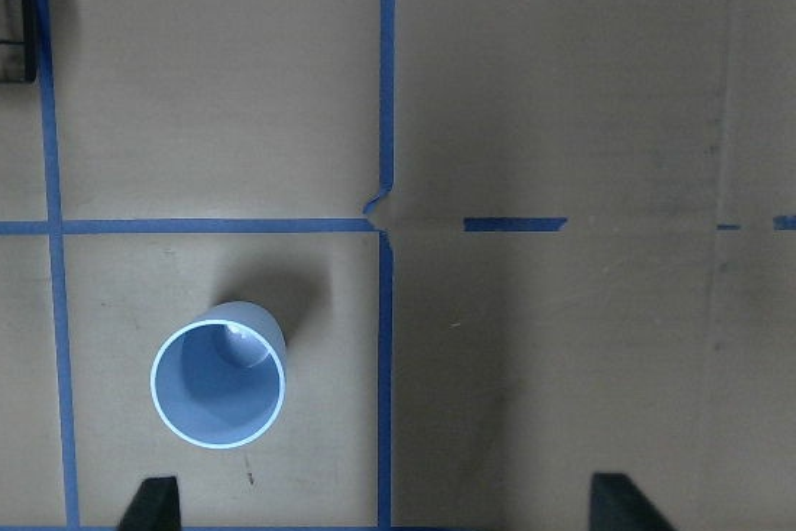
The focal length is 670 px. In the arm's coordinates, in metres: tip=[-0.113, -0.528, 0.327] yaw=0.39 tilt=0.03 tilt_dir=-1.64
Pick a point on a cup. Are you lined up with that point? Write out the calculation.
Cup: at (219, 368)
Spot straight below the gripper: (360, 259)
Error right in the image ≈ -0.103 m
Error up in the image ≈ -0.078 m
Image right, in the arm's axes = (cos(yaw), sin(yaw)) = (cos(0.39), sin(0.39)) = (0.925, 0.380)
Image up, in the arm's axes = (-sin(yaw), cos(yaw)) = (-0.380, 0.925)
Move = error right × image right + error up × image up = -0.103 × (0.925, 0.380) + (-0.078) × (-0.380, 0.925) = (-0.066, -0.111) m
Goal = tip + move = (-0.113, -0.528) + (-0.066, -0.111) = (-0.179, -0.639) m
Length of the move = √((-0.066)² + (-0.111)²) = 0.129 m
Lined up (within 0.02 m)? 0.129 ≥ 0.02, so no
